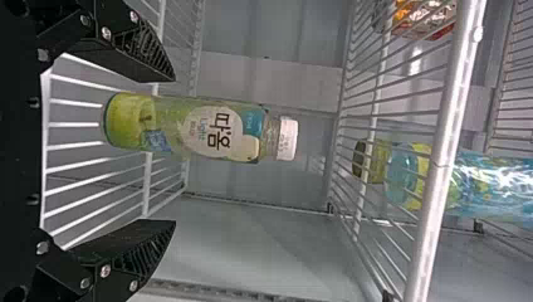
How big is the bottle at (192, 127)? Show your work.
Actual size ≈ 18.0 cm
Edge pixels: (103, 120), (296, 136)
Size in the image = √((296 − 103)² + (136 − 120)²) = 194 px
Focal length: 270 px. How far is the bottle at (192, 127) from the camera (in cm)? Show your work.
Depth = focal length × actual size ÷ size in the image = 270 × 18.0 ÷ 194 = 25.1 cm
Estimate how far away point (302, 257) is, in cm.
33.1
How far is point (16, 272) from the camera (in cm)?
7.3
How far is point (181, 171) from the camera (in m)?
0.518
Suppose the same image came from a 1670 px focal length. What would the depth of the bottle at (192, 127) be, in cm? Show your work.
Depth = focal length × actual size ÷ size in the image = 1670 × 18.0 ÷ 194 = 154.9 cm
